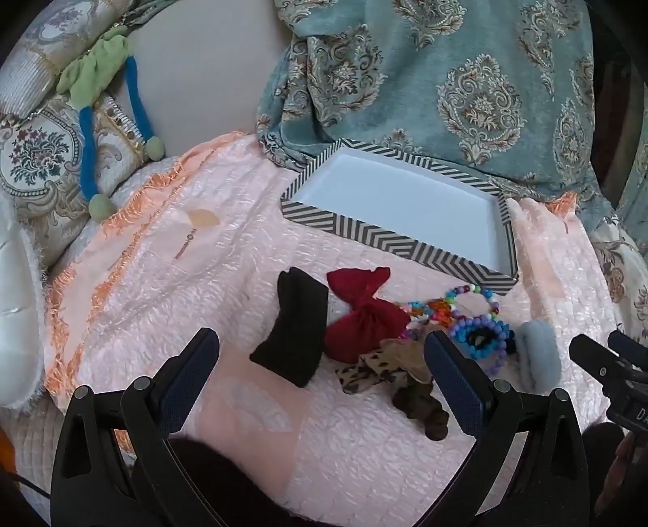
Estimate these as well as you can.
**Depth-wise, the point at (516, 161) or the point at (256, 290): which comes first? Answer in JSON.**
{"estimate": "point at (256, 290)"}

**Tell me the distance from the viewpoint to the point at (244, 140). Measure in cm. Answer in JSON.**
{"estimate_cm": 47.2}

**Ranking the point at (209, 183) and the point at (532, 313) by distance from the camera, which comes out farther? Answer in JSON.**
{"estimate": "point at (209, 183)"}

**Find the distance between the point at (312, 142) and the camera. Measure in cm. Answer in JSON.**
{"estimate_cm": 47.0}

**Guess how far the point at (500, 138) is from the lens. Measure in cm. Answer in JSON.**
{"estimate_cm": 37.9}

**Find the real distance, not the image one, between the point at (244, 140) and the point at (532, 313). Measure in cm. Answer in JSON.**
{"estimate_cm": 60.1}

